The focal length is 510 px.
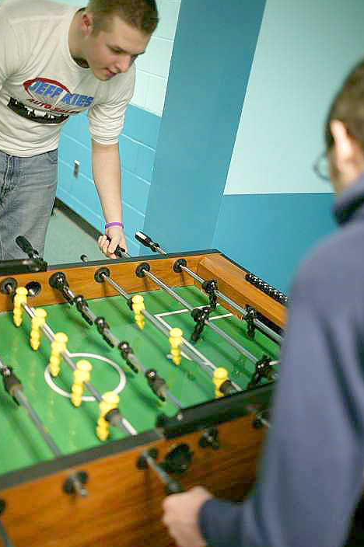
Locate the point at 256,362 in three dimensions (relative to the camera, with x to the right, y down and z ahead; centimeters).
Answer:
(22, 26, 148)

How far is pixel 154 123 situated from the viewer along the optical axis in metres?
3.51

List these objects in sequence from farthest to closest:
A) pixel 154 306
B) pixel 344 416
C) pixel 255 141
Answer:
pixel 255 141 → pixel 154 306 → pixel 344 416

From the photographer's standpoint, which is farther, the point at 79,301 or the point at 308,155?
the point at 308,155

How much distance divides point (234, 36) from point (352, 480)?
2448 mm

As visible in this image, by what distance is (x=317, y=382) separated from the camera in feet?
2.11

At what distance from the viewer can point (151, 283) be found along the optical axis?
1810 millimetres

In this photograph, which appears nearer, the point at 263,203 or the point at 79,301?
the point at 79,301

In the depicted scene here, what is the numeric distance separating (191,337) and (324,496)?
36.6 inches

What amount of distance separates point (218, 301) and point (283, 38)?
63.9 inches

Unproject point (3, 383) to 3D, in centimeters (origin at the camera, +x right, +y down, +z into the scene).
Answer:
(-41, 25, 118)

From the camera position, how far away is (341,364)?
632 millimetres

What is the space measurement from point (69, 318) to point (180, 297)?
0.41m

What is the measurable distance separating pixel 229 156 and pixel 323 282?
2.27 m

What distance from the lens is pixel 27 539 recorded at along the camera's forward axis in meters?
0.90

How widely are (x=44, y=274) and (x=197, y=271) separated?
608 mm

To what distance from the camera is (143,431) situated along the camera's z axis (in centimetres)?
108

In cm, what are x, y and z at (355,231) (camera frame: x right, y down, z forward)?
(22, -5, 64)

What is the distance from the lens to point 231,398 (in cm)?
114

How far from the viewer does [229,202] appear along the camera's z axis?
2.91m

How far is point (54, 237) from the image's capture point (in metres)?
4.20

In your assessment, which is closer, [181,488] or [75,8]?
[181,488]

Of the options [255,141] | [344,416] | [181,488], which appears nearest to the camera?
[344,416]
